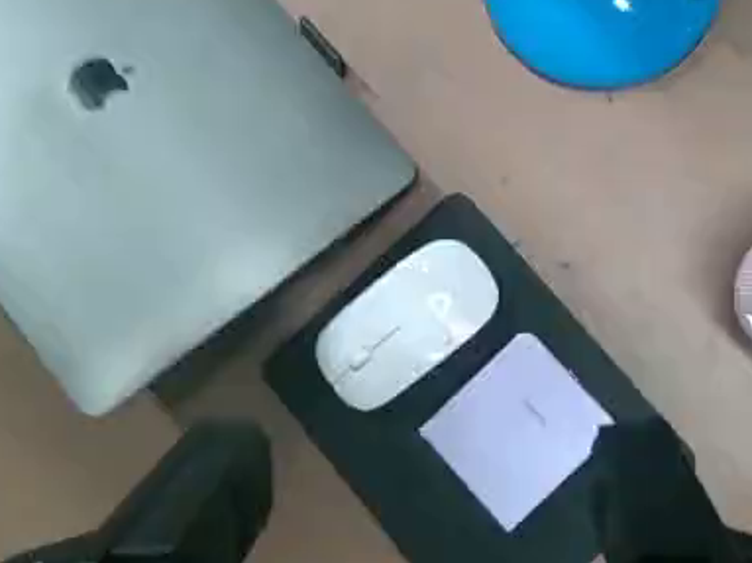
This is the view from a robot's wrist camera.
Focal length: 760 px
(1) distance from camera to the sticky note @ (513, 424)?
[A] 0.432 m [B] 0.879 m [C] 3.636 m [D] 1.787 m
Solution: [A]
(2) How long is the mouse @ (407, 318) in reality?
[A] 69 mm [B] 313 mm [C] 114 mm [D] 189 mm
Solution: [C]
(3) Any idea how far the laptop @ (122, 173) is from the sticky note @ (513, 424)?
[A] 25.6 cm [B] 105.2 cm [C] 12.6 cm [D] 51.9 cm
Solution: [A]
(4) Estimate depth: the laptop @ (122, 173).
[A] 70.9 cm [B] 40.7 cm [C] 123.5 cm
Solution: [B]
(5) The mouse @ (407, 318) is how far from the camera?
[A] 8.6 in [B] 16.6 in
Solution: [B]
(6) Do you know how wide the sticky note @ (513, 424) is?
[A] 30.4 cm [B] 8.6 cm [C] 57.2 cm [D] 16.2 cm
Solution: [B]
